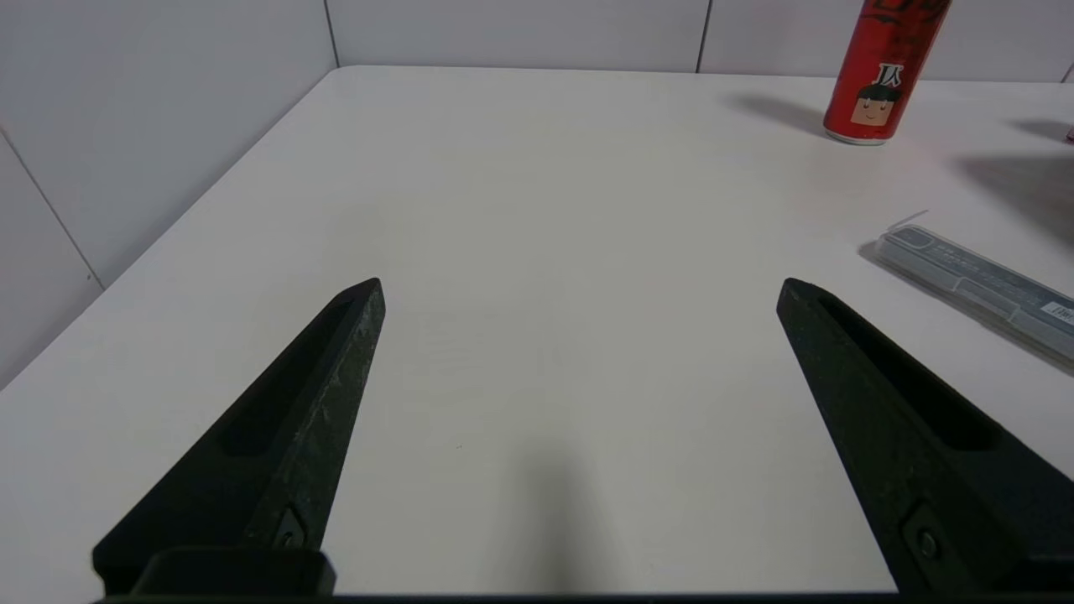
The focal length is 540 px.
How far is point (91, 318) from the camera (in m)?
0.27
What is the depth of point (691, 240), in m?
0.33
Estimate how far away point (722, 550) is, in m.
0.19
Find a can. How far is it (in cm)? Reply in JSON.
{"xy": [896, 28], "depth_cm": 38.5}
